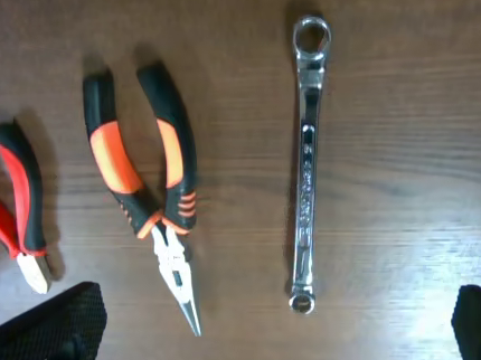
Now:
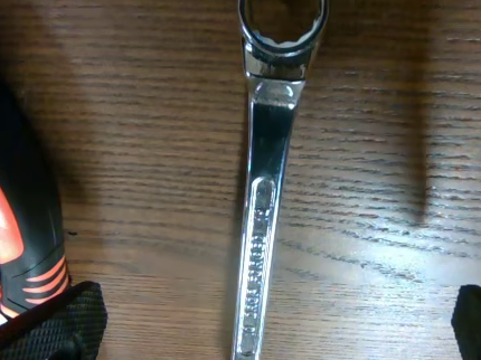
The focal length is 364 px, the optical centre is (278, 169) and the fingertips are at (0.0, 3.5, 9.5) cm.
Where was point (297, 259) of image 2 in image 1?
[331, 186]
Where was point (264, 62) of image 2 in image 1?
[305, 63]
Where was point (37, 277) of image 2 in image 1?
[185, 197]
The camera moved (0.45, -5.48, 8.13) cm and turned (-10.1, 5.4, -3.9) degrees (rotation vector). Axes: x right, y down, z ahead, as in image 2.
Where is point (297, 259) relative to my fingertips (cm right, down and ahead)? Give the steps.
Same point in image 1: (331, 186)
Lens distortion: small
Without the rotation = (331, 186) rotated by (10.1, -5.4, 3.9) degrees = (297, 124)
Disparity in y = 124 − 259 = -135 px
Pixels from centre = 124 − 169 = -45 px
Depth = (focal length × move down − pixels from centre × move ahead) ÷ disparity = (364 × (-5.48) − (-45) × 8.13) ÷ (-135) = (-1994.72 − (-365.85)) ÷ (-135) = -1628.87 ÷ (-135) = 12.1 cm
Right of the camera = (x − centre x) × depth ÷ focal length = (297 − 278) × 12.1 ÷ 364 = 0.6 cm
Down from the camera = (y − centre y) × depth ÷ focal length = (259 − 169) × 12.1 ÷ 364 = 3.0 cm
From the fingertips = (right, down, depth) − fingertips = (0.6, 3.0, 12.1) − (0.0, 3.5, 9.5) = (0.6, -0.5, 2.6) cm
Would the fingertips close on that exact spot? no
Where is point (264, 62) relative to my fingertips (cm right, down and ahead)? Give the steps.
Same point in image 1: (305, 63)
Lens distortion: small
Without the rotation = (305, 63) rotated by (10.1, -5.4, 3.9) degrees = (281, -10)
Disparity in y = -10 − 62 = -72 px
Pixels from centre = -10 − 169 = -179 px
Depth = (focal length × move down − pixels from centre × move ahead) ÷ disparity = (364 × (-5.48) − (-179) × 8.13) ÷ (-72) = (-1994.72 − (-1455.27)) ÷ (-72) = -539.45 ÷ (-72) = 7.5 cm
Right of the camera = (x − centre x) × depth ÷ focal length = (264 − 278) × 7.5 ÷ 364 = -0.3 cm
Down from the camera = (y − centre y) × depth ÷ focal length = (62 − 169) × 7.5 ÷ 364 = -2.2 cm
From the fingertips = (right, down, depth) − fingertips = (-0.3, -2.2, 7.5) − (0.0, 3.5, 9.5) = (-0.3, -5.7, -2.0) cm
Would the fingertips close on that exact spot? no
